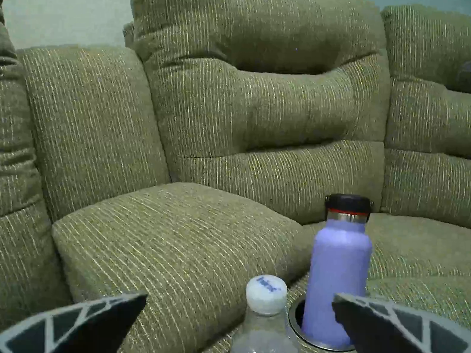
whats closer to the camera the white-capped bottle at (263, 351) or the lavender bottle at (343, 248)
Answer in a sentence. I'd say the white-capped bottle.
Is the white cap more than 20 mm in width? yes
